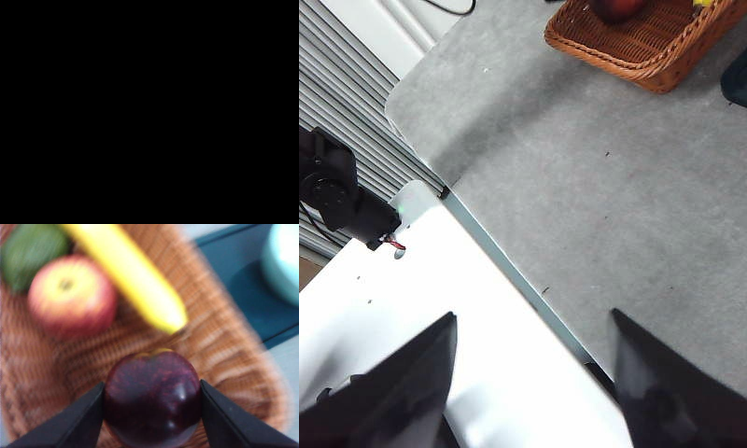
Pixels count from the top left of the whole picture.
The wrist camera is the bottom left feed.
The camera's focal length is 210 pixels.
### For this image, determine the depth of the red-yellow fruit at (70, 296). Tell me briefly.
Close to 16.2 cm.

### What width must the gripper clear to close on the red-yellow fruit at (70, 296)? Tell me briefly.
The red-yellow fruit at (70, 296): about 6.9 cm.

